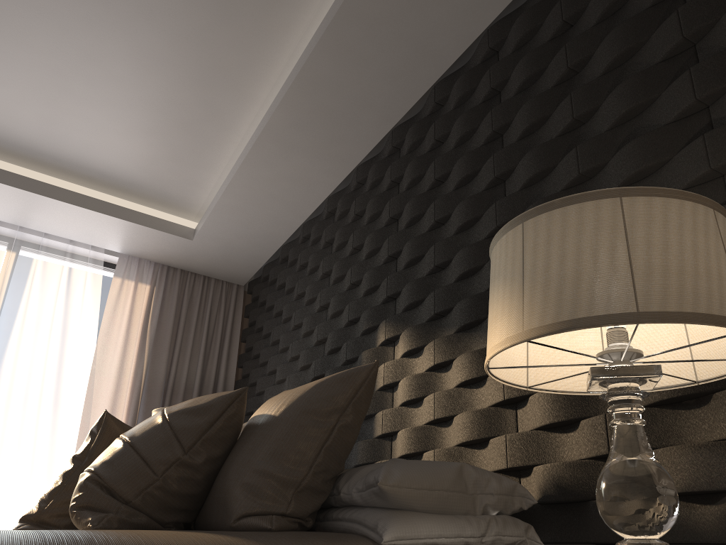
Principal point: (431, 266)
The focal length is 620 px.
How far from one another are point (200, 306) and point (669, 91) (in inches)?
161

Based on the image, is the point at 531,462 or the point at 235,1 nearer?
the point at 531,462

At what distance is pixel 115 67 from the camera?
300 centimetres

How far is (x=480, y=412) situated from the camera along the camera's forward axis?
2.01 metres

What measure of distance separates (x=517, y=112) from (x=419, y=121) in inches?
29.7

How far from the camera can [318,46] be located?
2.62 metres

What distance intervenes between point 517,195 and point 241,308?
136 inches

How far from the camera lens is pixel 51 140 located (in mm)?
3558

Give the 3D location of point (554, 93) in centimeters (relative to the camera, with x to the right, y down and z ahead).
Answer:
(41, -57, 207)

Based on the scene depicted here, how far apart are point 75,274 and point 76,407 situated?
90cm

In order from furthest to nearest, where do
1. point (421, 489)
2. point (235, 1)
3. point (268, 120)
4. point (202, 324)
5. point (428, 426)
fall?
point (202, 324) → point (268, 120) → point (235, 1) → point (428, 426) → point (421, 489)

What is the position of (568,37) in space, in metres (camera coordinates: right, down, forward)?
(0.46, -0.77, 2.11)

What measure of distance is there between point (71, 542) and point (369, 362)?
166 centimetres

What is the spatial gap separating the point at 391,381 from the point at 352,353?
1.47 feet

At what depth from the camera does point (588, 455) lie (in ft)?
5.23

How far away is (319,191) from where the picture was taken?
371cm

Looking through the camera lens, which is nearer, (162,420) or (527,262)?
(527,262)

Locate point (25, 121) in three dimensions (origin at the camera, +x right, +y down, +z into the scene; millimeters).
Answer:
(-2210, -786, 3393)

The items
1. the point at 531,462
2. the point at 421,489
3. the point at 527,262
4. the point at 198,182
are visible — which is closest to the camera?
the point at 527,262

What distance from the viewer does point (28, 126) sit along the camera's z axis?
343cm

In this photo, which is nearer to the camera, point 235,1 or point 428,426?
point 428,426

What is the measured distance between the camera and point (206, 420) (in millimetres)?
1786

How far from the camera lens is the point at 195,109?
3.29 metres
